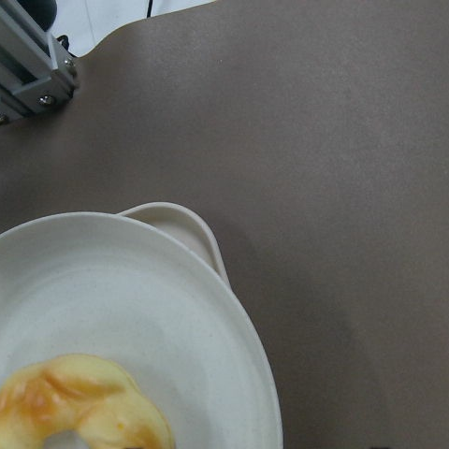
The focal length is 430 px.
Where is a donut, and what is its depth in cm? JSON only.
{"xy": [81, 393], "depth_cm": 19.3}
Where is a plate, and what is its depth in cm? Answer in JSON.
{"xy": [90, 282], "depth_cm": 23.2}
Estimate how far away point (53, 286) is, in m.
0.236
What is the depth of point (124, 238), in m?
0.223
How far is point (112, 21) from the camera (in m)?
0.411
